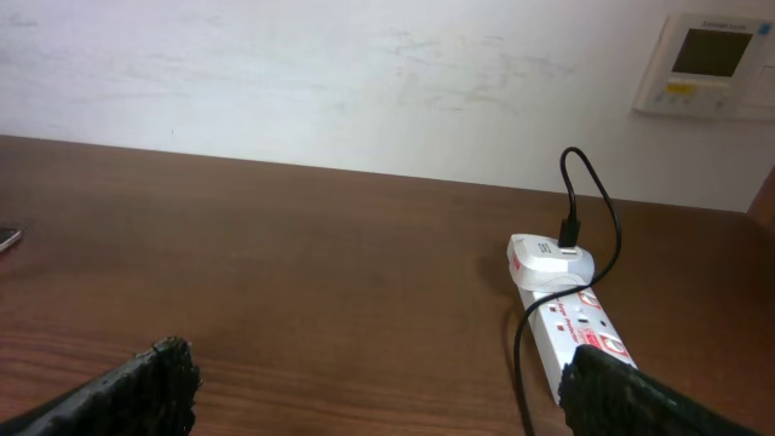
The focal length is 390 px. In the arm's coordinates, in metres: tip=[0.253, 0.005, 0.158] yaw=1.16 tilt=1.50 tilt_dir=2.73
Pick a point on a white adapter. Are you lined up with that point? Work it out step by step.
White adapter: pixel (569, 321)
Spot straight below the gripper: below the picture
Error right in the picture: about 0.164 m
Error up in the picture: about 0.179 m
Picture right, in the arm's axes = (cos(yaw), sin(yaw)) = (cos(1.16), sin(1.16)) = (0.399, 0.917)
Picture up, in the arm's axes = (-sin(yaw), cos(yaw)) = (-0.917, 0.399)
Move = error right * picture right + error up * picture up = 0.164 * (0.399, 0.917) + 0.179 * (-0.917, 0.399) = (-0.099, 0.222) m
New position = tip + move = (0.253, 0.005) + (-0.099, 0.222) = (0.154, 0.227) m
Length of the move = sqrt((-0.099)^2 + 0.222^2) = 0.243 m
Lined up (within 0.02 m)? 0.243 >= 0.02, so no
